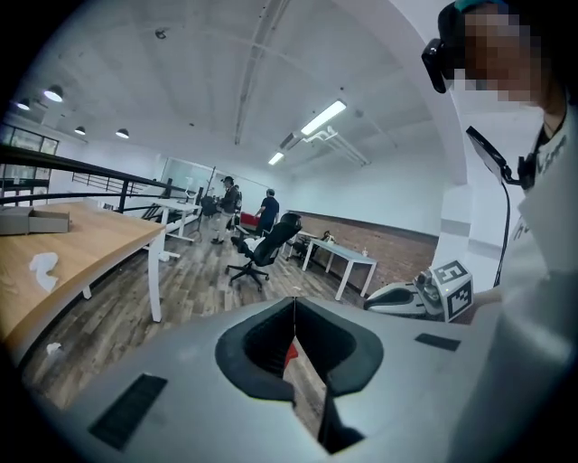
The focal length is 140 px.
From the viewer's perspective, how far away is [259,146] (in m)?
4.77

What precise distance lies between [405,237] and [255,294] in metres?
2.50

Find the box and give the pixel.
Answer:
[290, 354]

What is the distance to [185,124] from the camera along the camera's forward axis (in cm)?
376.9

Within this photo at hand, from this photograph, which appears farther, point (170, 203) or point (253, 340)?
point (170, 203)

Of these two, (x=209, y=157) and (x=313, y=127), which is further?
(x=209, y=157)

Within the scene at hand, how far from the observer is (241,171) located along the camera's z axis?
525.4 cm

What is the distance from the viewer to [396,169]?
7.042ft

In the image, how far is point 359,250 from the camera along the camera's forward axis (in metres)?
2.70

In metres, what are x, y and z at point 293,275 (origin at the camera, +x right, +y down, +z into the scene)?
(0.036, 0.855, 2.573)

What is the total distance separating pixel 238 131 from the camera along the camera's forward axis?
3.82 meters

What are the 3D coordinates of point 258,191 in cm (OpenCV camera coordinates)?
(-142.3, -170.9, 560.9)

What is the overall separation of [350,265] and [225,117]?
5.19 m

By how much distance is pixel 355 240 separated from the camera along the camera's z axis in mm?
2855

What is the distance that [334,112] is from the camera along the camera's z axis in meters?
1.74

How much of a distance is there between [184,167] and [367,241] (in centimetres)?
705.3

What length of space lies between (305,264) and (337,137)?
8.992 ft

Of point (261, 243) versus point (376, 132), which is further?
point (376, 132)
